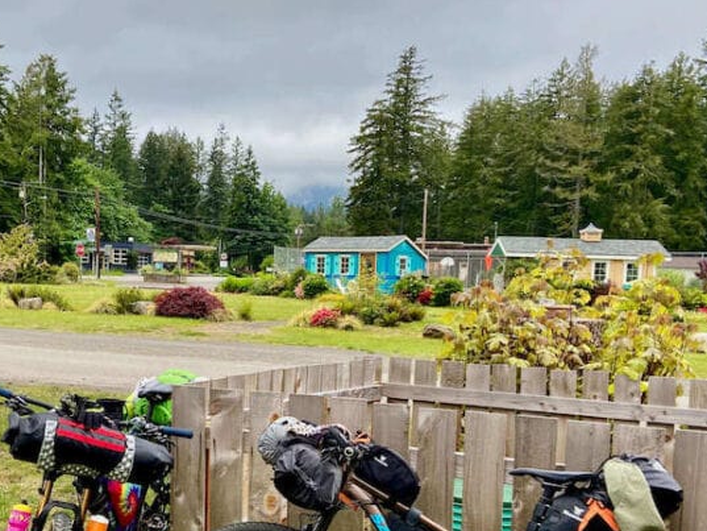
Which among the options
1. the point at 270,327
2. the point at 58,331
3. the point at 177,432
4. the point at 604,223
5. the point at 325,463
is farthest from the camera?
the point at 604,223

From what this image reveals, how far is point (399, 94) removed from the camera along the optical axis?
7481 centimetres

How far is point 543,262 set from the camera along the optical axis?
24.0ft

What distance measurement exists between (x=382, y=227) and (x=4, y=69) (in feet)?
109

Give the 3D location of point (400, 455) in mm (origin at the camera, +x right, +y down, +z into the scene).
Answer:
(172, 696, 3065)

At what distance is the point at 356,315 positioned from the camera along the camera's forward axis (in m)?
24.0

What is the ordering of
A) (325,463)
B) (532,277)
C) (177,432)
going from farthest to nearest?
(532,277) > (177,432) > (325,463)

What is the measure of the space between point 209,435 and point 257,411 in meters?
0.23

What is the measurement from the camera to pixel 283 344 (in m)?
17.9

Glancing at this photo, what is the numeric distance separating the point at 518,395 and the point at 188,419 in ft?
7.00

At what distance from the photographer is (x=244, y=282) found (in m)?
40.1

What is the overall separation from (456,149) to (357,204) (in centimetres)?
1188

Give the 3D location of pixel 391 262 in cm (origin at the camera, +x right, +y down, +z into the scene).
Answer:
(226, -8, 5284)

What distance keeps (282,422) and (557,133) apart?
226 feet

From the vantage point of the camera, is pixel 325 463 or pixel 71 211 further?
pixel 71 211

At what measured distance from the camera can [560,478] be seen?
267cm

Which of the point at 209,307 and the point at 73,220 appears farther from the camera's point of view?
the point at 73,220

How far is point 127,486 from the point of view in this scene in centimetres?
335

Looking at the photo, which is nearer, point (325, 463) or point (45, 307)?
point (325, 463)

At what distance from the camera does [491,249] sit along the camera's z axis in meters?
52.0

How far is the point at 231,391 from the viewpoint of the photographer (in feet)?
10.9

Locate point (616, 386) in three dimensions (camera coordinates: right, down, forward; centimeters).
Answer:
(145, 68, 482)

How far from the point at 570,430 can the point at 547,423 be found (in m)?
0.15
